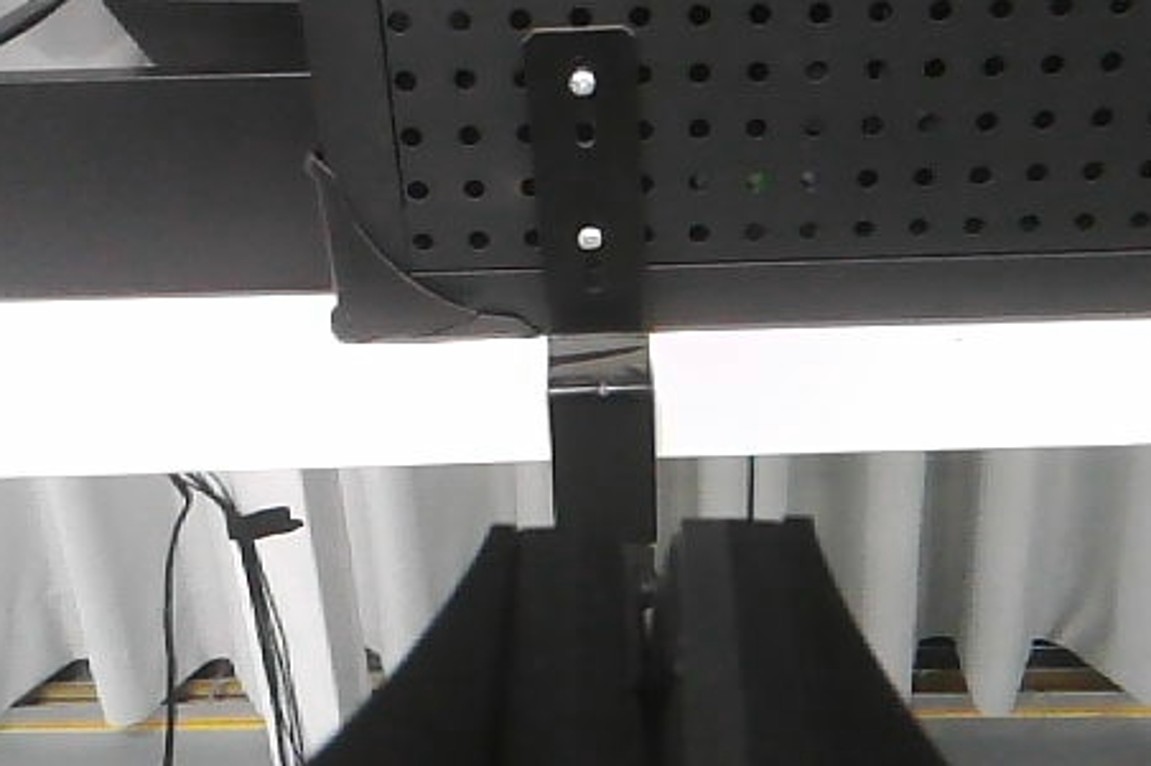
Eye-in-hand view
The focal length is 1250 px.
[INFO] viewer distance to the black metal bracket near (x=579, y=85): 336 mm
